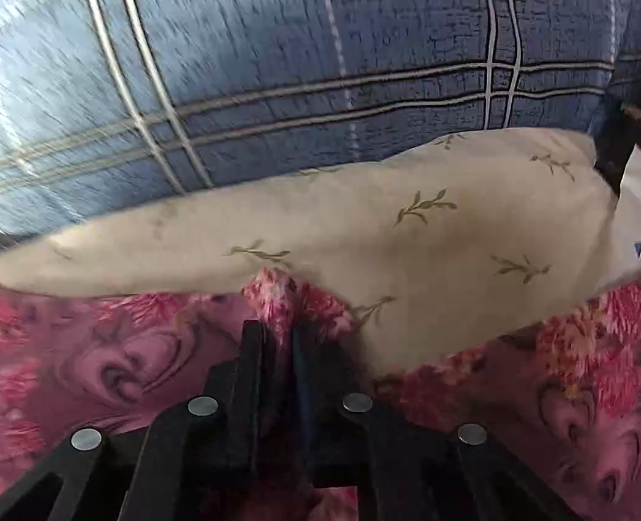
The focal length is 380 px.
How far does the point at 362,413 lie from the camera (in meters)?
0.078

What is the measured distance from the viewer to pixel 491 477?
6.1 centimetres

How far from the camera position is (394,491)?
0.187ft

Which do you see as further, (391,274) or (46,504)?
(391,274)

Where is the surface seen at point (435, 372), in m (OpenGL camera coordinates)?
(0.038, -0.037, -0.117)

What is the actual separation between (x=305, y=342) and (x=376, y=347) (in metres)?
0.030

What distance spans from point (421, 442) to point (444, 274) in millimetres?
75

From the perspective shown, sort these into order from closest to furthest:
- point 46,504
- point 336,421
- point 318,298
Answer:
point 46,504
point 336,421
point 318,298

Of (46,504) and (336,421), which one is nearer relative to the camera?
(46,504)

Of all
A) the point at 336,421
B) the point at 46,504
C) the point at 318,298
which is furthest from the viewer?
the point at 318,298

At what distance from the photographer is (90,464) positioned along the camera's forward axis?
0.055m

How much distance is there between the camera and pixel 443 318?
12.7cm

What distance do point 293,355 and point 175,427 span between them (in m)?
0.044

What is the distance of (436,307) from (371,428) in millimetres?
66

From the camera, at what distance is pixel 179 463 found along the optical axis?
0.059 metres

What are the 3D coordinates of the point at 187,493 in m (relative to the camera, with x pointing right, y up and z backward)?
(-0.022, -0.043, -0.057)

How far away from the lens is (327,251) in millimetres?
145

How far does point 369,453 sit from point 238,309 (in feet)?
0.262

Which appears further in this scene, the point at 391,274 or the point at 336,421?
the point at 391,274

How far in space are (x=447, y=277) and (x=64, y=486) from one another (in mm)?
130

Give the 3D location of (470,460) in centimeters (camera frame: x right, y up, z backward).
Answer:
(3.1, -4.0, -6.5)

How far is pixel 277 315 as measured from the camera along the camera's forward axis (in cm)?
11.9

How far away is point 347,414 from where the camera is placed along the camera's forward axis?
0.256 feet
